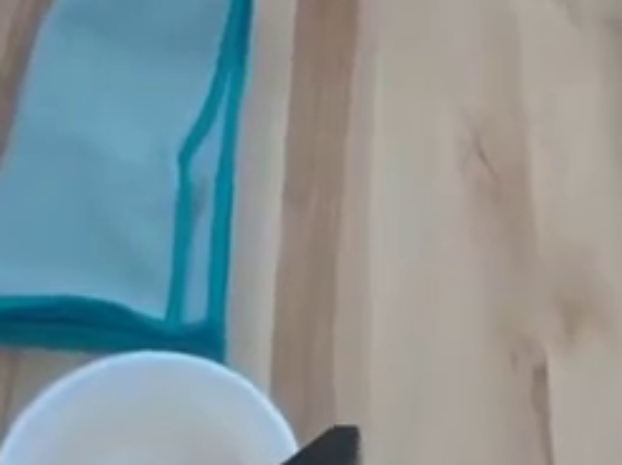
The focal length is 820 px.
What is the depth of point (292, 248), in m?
0.379
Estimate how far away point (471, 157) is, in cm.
43.4
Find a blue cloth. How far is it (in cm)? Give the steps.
Position in the image: (102, 243)
Endpoints: (8, 140), (232, 159)
Apparent size = sqrt((232 - 8)^2 + (159 - 140)^2) = 225 px
True size: about 9.3 cm
Depth = focal length * true size / apparent size = 820 * 9.3 / 225 = 33.9 cm
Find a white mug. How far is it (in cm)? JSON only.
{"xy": [152, 433], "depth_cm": 25.7}
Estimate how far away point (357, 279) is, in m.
0.383
